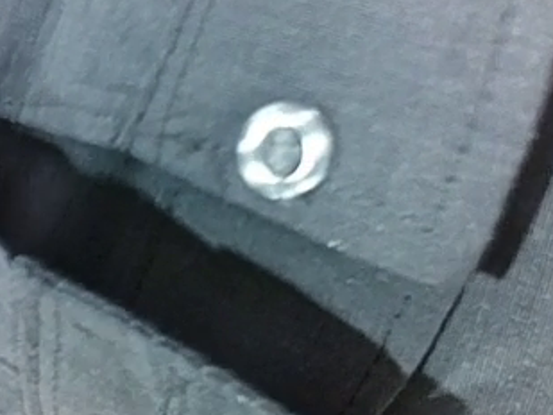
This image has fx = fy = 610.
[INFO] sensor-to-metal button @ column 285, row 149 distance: 83 mm
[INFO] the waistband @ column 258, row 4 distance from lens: 85 mm
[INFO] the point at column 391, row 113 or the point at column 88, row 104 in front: The point at column 391, row 113
